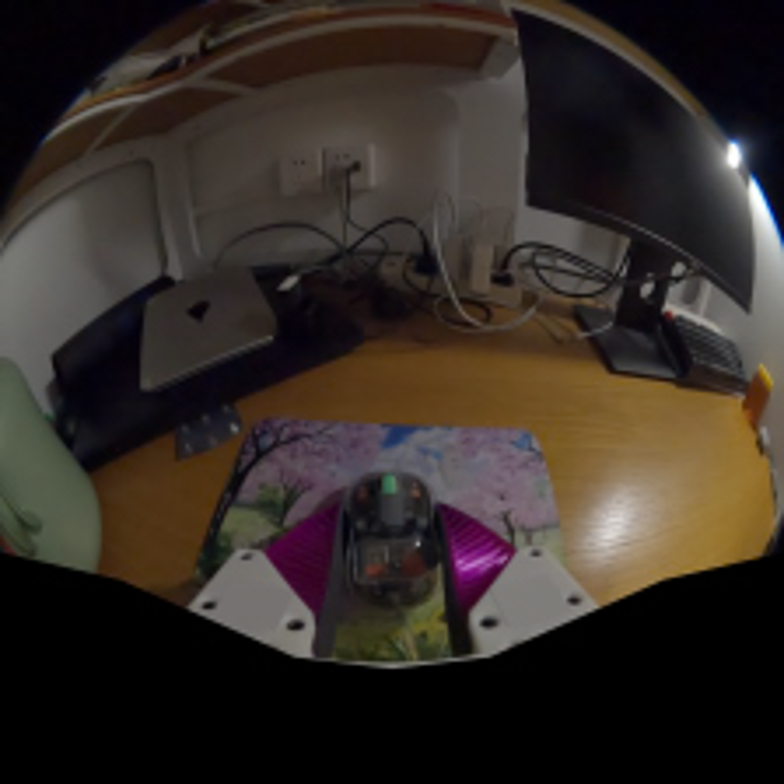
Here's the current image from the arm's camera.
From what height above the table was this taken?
The camera is at 20.6 cm.

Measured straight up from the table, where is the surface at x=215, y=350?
It's 4.5 cm up.

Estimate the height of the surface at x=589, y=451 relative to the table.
Its height is 0.0 cm.

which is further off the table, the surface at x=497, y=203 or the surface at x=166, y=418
The surface at x=497, y=203 is higher.

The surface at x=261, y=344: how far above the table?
It's 3.8 cm up.

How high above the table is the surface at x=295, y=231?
It's 9.3 cm up.

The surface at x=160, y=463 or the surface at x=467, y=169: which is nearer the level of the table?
It's the surface at x=160, y=463.

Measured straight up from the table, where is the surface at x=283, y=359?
Its height is 2.5 cm.

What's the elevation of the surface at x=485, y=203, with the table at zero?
Its height is 15.7 cm.

